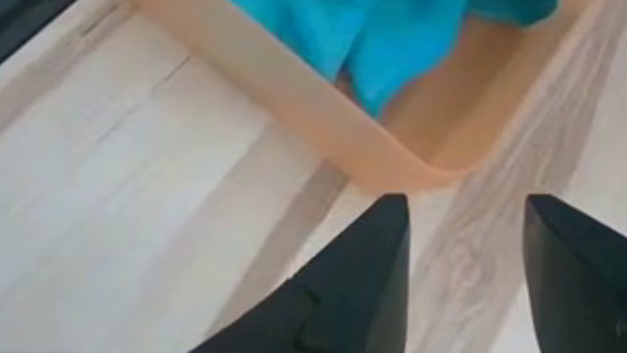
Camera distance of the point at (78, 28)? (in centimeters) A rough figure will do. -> Close to 30 centimeters.
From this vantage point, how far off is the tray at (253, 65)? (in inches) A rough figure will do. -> Looks like 11 inches.
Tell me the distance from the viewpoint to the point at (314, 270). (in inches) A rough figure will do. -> 3 inches or so.
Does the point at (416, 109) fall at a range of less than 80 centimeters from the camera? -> yes
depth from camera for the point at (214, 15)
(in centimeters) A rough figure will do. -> Estimated at 26 centimeters.
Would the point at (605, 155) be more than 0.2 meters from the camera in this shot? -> yes
